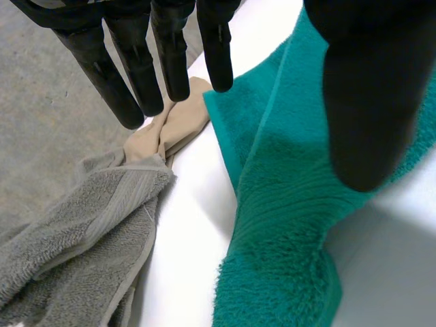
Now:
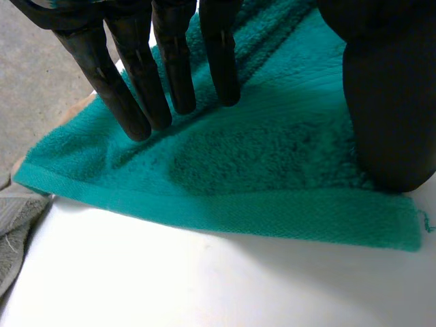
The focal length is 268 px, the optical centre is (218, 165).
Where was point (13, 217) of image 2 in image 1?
[149, 189]
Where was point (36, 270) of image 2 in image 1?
[179, 240]
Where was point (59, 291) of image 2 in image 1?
[215, 262]
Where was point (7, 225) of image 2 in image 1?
[146, 195]
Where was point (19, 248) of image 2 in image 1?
[153, 217]
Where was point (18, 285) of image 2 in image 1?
[161, 251]
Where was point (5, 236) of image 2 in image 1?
[144, 206]
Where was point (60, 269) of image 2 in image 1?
[210, 242]
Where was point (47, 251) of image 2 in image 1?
[188, 223]
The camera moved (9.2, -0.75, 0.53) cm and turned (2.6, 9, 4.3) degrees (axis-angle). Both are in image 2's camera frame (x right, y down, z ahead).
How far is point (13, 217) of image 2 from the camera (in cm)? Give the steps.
Same point in image 1: (149, 189)
Lens distortion: small
Corrected for the turn = (149, 189) rotated by (-2.6, -9, -4.3) degrees = (104, 210)
Parallax in x = 104 − 13 = 91 px
Pixels from centre = 104 − 218 = -114 px
Depth = (focal length × move right − pixels from centre × move ahead) / parallax = (268 × 9.2 − (-114) × 0.53) / 91 = (2465.6 − (-60.42)) / 91 = 2526.02 / 91 = 27.8 cm
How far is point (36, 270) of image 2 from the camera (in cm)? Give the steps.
Same point in image 1: (179, 240)
Lens distortion: small
Corrected for the turn = (179, 240) rotated by (-2.6, -9, -4.3) degrees = (140, 261)
Parallax in x = 140 − 36 = 104 px
Pixels from centre = 140 − 218 = -78 px
Depth = (focal length × move right − pixels from centre × move ahead) / parallax = (268 × 9.2 − (-78) × 0.53) / 104 = (2465.6 − (-41.34)) / 104 = 2506.94 / 104 = 24.1 cm
